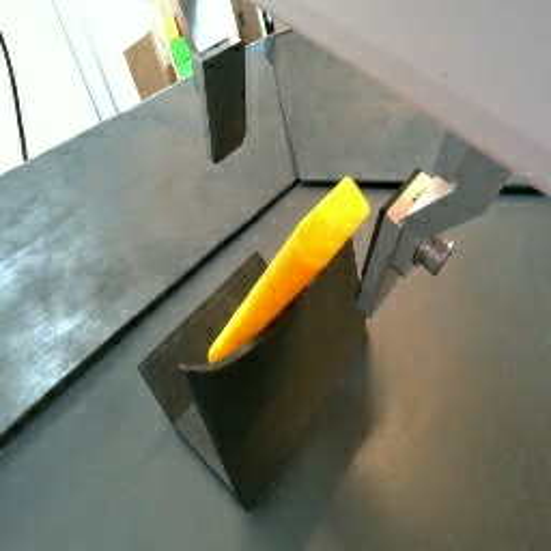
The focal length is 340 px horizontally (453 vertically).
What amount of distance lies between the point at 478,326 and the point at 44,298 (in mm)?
377

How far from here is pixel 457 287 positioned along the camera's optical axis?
0.235 meters

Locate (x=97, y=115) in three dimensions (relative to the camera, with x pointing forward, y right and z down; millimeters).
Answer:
(501, -257, -183)

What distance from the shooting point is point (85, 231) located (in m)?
0.371

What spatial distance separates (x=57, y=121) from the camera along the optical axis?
1.587ft

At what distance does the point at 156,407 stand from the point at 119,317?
0.395ft

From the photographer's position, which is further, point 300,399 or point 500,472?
point 300,399

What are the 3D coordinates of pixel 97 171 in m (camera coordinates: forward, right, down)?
(0.403, -0.206, -0.096)

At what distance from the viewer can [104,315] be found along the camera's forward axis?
0.344 m

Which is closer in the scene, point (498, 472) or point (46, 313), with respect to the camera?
point (498, 472)

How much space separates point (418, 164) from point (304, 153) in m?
0.171

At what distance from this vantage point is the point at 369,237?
0.320 m

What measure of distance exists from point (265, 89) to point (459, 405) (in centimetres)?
47.1

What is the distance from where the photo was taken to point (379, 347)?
22.2 centimetres

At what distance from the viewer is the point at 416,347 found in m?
0.212

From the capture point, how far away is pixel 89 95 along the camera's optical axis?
497 mm

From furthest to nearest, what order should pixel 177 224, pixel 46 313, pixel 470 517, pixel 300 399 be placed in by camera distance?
1. pixel 177 224
2. pixel 46 313
3. pixel 300 399
4. pixel 470 517

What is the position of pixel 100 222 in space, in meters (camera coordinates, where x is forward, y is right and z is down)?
(0.379, -0.192, -0.047)

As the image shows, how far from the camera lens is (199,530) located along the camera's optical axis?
17.7 centimetres

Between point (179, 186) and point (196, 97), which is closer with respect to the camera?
point (179, 186)

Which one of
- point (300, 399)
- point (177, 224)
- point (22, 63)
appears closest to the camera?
point (300, 399)

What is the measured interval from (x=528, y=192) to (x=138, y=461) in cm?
34.5

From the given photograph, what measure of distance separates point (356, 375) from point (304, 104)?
0.371 meters
